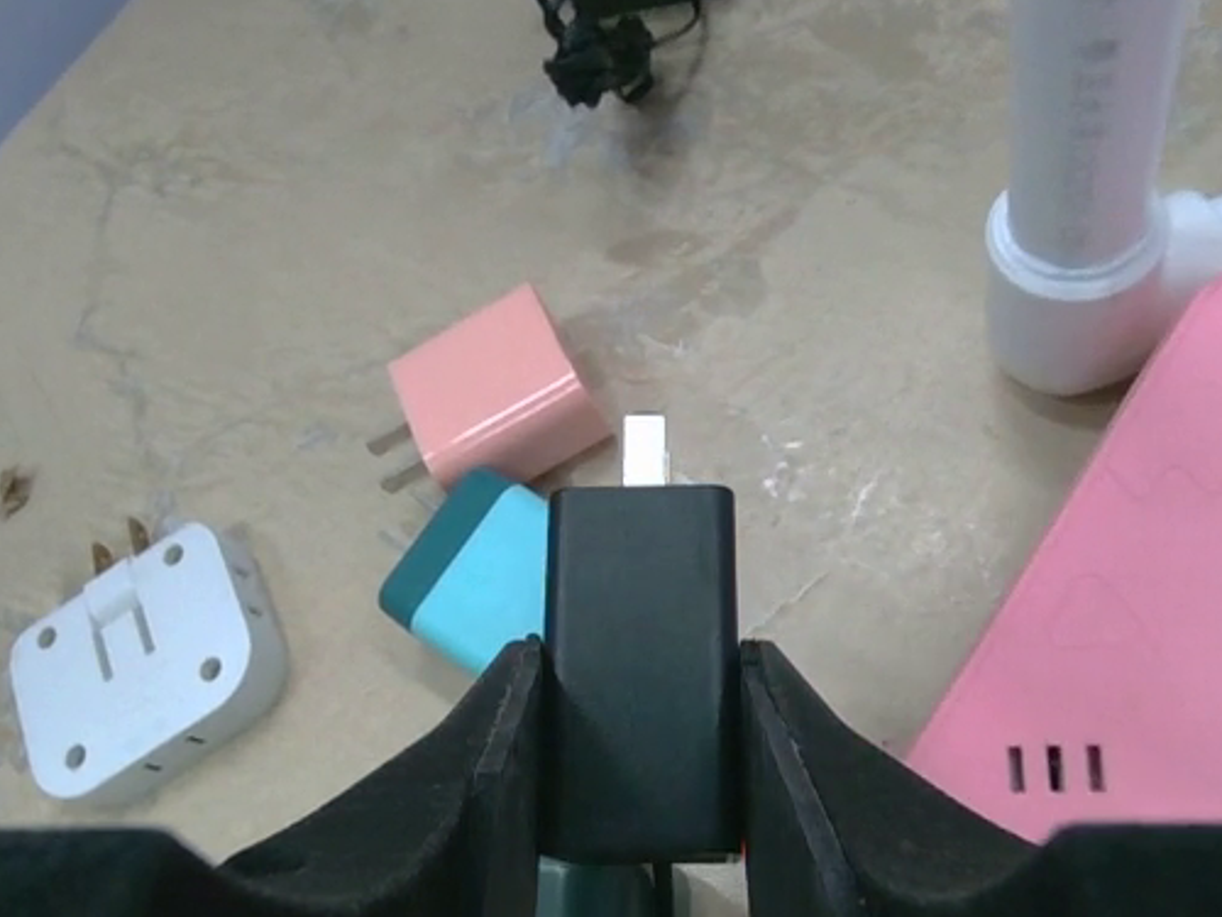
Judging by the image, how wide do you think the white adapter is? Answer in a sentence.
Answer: Side to side, the width of the white adapter is about 6.7 centimetres.
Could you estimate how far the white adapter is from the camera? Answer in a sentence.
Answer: The image puts the white adapter at a depth of 25.6 centimetres.
